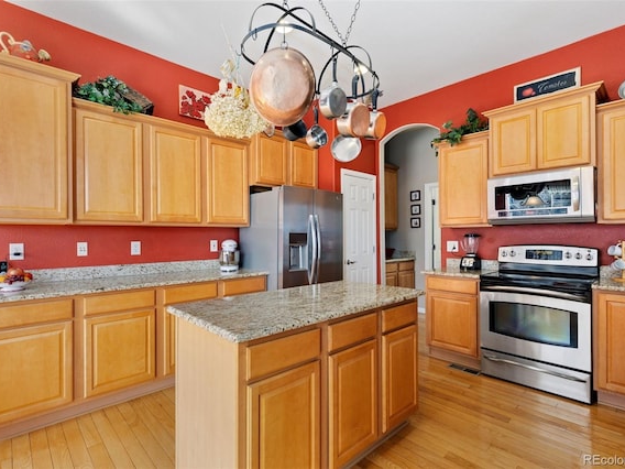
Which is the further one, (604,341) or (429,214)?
(429,214)

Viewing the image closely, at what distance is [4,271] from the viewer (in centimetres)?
233

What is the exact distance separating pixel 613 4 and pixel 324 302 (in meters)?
3.22

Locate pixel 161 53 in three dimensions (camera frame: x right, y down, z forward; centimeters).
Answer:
(-148, -176, 318)

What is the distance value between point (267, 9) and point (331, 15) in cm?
51

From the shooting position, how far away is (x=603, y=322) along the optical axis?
252cm

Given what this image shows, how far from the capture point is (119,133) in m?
2.71

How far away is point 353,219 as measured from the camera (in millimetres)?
4480

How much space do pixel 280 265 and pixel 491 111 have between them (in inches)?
99.5

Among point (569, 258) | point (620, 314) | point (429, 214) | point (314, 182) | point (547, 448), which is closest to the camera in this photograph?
point (547, 448)

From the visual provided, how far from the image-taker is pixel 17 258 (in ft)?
8.07

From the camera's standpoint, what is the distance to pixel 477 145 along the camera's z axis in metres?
3.43

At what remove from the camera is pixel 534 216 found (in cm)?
299

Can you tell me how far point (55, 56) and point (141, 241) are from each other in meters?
1.67

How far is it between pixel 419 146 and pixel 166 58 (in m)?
4.04

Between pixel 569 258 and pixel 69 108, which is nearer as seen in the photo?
pixel 69 108

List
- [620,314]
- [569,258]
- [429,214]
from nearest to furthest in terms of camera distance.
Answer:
[620,314] < [569,258] < [429,214]

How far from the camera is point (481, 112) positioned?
3718mm

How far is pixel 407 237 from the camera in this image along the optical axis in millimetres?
5847

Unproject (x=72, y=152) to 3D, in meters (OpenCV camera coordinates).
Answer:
(-1.84, -0.62, 2.47)

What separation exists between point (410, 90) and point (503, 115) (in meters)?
1.31

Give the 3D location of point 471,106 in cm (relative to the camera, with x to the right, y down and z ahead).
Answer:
(180, -146, 382)

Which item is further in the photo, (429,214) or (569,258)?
(429,214)
